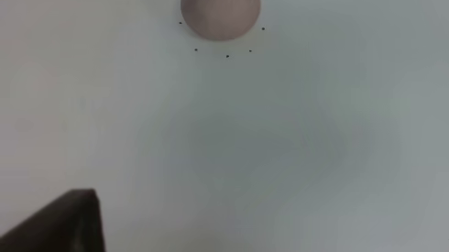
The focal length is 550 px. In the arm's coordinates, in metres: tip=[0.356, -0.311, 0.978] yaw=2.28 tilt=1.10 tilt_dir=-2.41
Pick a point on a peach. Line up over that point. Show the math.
Peach: at (220, 1)
Where the gripper would land: below the picture
Error right in the picture ≈ -0.072 m
Error up in the picture ≈ 0.299 m
Picture right, in the arm's axes = (cos(yaw), sin(yaw)) = (cos(2.28), sin(2.28)) = (-0.651, 0.759)
Picture up, in the arm's axes = (-sin(yaw), cos(yaw)) = (-0.759, -0.651)
Move = error right · picture right + error up · picture up = -0.072 · (-0.651, 0.759) + 0.299 · (-0.759, -0.651) = (-0.180, -0.249) m
New position = tip + move = (0.356, -0.311) + (-0.180, -0.249) = (0.176, -0.560) m
Distance to move = √((-0.180)² + (-0.249)²) = 0.307 m
Lined up to begin with (within 0.02 m)? 0.307 ≥ 0.02, so no
